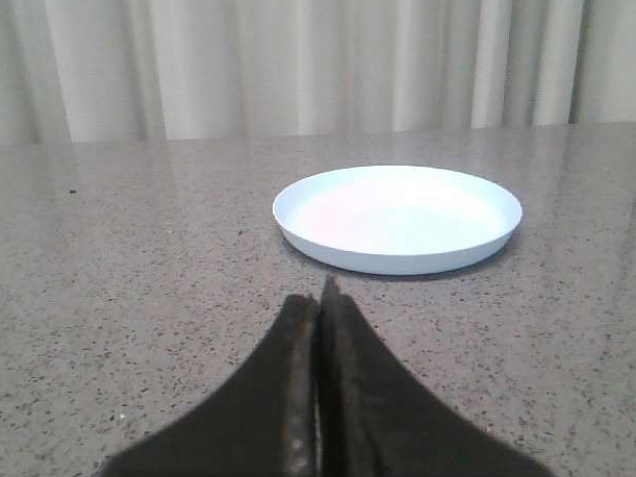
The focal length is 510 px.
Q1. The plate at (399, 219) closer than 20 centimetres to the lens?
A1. no

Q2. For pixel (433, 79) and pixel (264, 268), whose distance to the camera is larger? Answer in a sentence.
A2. It's pixel (433, 79).

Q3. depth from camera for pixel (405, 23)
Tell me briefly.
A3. Close to 63.3 centimetres.

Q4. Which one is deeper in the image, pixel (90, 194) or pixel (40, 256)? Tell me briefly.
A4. Farther: pixel (90, 194)

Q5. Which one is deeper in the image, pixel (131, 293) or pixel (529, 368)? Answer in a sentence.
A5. Pixel (131, 293), it's more distant.

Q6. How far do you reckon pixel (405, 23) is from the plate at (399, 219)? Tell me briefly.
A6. Somewhere around 34.0 centimetres.

